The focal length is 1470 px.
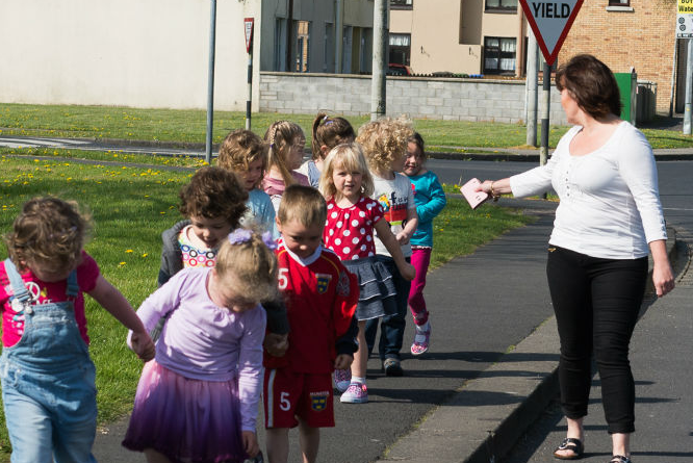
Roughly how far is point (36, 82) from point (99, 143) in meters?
22.3

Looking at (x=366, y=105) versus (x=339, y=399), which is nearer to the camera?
(x=339, y=399)

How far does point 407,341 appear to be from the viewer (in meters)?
9.55

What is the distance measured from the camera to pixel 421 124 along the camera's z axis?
137 ft

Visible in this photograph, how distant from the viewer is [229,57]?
50.5m

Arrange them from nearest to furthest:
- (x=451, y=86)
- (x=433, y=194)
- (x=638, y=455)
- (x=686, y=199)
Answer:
(x=638, y=455) → (x=433, y=194) → (x=686, y=199) → (x=451, y=86)

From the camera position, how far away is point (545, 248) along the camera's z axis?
1589 cm

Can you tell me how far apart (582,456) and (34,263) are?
3.51 meters

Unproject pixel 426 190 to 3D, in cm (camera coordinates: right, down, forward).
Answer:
(48, -25, 895)

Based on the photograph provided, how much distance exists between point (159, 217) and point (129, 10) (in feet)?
122

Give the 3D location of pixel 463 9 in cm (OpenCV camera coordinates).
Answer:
(612, -1165, 7788)

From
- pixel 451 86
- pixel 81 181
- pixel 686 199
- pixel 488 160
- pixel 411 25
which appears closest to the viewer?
pixel 81 181

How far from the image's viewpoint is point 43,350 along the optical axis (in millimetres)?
4541

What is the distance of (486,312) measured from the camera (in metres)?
11.0

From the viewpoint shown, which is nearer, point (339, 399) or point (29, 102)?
point (339, 399)

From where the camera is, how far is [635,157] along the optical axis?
260 inches

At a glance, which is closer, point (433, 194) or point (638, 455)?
point (638, 455)

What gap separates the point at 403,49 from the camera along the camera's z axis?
78195 mm

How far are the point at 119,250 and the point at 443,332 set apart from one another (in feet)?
11.9

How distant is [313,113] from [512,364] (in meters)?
35.9

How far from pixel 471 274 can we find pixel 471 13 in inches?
2612

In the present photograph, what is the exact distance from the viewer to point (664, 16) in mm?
68287

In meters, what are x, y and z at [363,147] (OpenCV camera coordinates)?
(0.09, -0.46, 8.09)
